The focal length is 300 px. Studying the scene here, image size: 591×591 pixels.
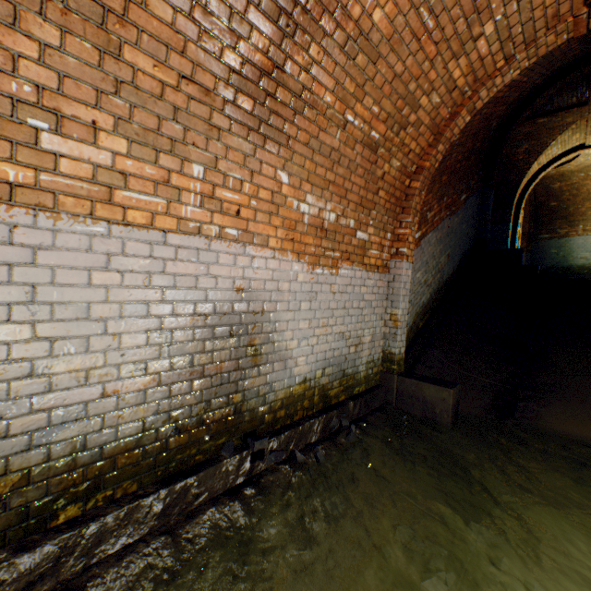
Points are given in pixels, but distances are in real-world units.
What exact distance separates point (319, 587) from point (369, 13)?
405 centimetres

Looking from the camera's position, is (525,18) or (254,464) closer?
(254,464)

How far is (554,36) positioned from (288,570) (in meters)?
5.32

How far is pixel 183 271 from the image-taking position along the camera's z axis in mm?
1984

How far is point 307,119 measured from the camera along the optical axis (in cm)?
250

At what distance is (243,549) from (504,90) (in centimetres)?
672

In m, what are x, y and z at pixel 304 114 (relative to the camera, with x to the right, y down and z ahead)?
(0.07, -1.51, 2.46)

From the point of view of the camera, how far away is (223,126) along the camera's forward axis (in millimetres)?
2037

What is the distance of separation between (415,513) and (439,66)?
4226mm

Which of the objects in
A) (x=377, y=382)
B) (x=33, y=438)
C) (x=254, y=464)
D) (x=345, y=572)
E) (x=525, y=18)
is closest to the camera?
(x=33, y=438)

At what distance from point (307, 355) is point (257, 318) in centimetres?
80

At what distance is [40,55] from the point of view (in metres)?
1.35

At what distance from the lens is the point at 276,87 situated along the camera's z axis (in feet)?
7.22

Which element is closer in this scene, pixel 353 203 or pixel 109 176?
pixel 109 176

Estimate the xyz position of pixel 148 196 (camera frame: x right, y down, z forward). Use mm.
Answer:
(-884, -596, 1774)

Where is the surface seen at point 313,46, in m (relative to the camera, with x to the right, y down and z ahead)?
(0.13, -1.87, 2.21)

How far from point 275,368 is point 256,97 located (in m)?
2.17

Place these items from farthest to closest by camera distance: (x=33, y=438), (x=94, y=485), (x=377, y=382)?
(x=377, y=382), (x=94, y=485), (x=33, y=438)

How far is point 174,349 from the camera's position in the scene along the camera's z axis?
1.99 meters

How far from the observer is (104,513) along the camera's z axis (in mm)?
1673

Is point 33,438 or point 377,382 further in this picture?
point 377,382

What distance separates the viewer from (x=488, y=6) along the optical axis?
263cm

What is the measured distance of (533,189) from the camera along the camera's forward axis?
536 inches
